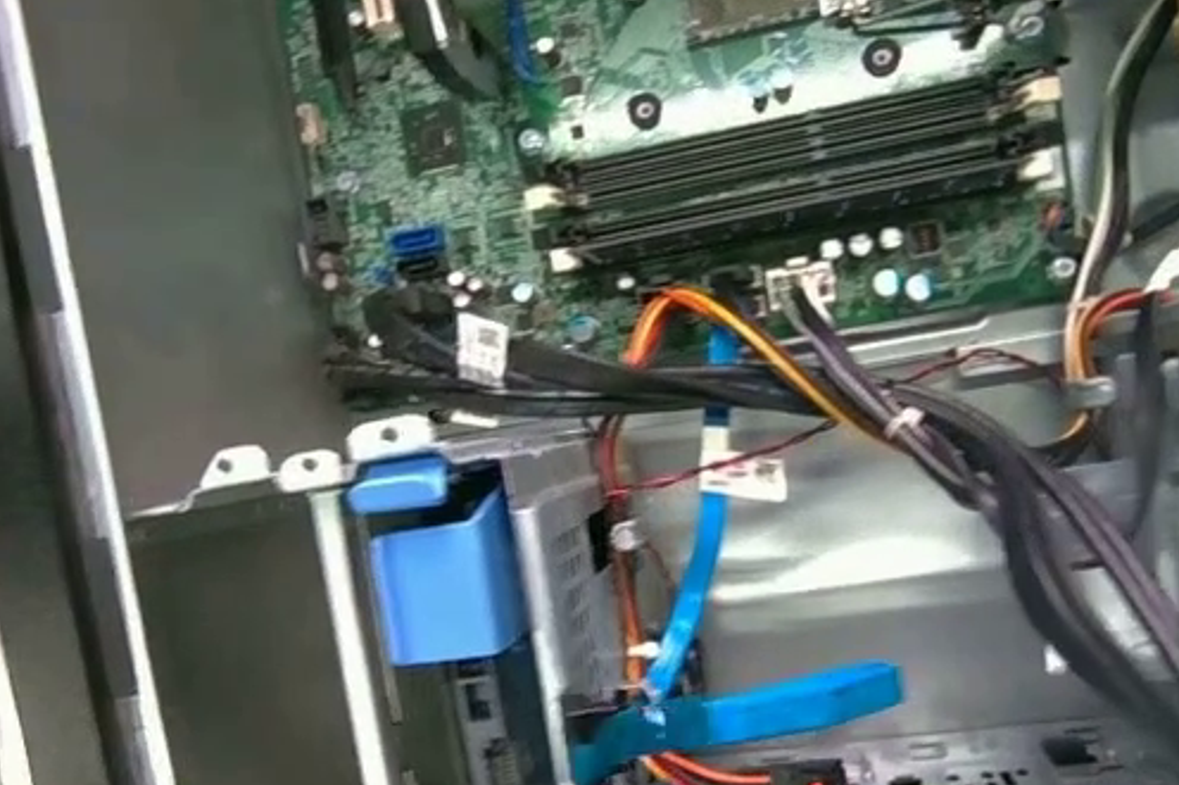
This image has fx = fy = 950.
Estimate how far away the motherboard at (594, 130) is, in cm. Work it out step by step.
Physical span: about 24.0 cm
Edges: (300, 130), (1061, 130)
Apparent span = 1061 - 300 = 761 px
Distance = focal length * physical span / apparent span = 950 * 24.0 / 761 = 30.0 cm
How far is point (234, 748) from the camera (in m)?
0.239
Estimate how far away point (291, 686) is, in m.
0.275
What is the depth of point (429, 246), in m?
0.312
